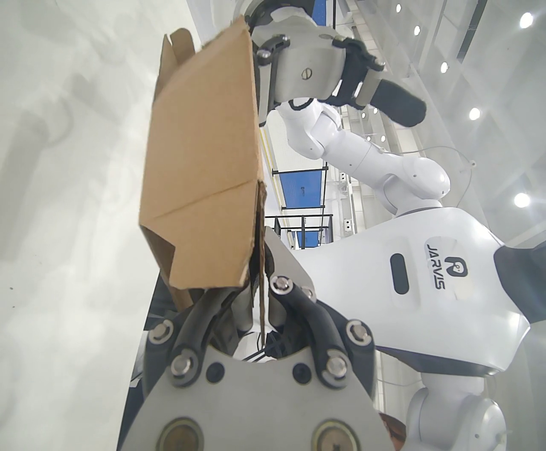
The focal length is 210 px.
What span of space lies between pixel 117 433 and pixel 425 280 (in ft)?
1.590

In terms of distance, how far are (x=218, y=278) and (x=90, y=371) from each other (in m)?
0.269

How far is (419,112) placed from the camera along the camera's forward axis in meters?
0.135

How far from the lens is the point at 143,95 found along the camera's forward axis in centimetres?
30.6

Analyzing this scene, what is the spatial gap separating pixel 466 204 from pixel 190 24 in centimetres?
484.6

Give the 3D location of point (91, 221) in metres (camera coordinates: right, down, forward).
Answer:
(-0.199, -0.010, 0.231)

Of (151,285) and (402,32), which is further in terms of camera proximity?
(402,32)

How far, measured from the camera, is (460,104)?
3.317 m

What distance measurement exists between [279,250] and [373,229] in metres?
0.391

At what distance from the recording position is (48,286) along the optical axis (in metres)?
0.184

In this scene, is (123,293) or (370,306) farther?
(370,306)

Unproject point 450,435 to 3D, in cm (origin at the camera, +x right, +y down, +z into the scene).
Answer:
(28.2, 30.5, 25.6)

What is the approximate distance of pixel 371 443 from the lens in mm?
44

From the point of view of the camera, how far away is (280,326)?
8.7cm

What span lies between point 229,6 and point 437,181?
0.496m

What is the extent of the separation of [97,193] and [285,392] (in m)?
0.289

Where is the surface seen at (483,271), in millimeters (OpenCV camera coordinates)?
(343, 65, 290)

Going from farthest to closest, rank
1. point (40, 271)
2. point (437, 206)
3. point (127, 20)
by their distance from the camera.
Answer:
point (437, 206) → point (127, 20) → point (40, 271)

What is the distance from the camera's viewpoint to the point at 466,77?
3.067 m

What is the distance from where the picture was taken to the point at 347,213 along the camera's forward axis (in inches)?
193.21

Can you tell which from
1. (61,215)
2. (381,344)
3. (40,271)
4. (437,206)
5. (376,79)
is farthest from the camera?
(437,206)

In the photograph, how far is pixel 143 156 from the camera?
31.2cm
